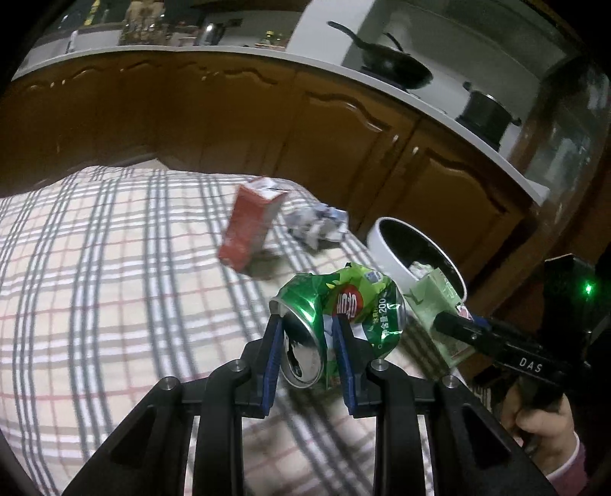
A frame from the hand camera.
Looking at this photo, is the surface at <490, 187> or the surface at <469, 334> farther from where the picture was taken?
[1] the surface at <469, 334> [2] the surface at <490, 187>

[2] the surface at <490, 187>

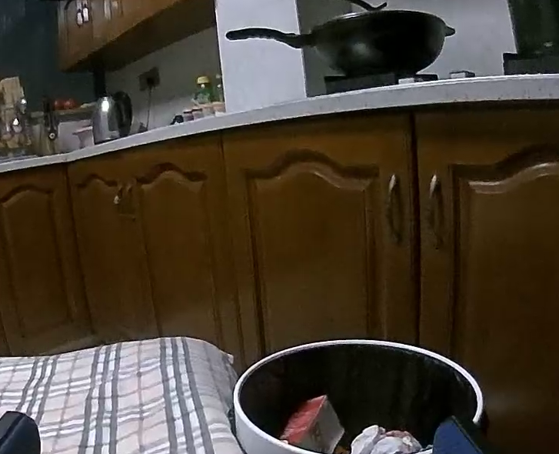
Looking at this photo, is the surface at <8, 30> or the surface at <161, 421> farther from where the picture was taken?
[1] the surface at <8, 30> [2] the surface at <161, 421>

[1] the surface at <8, 30>

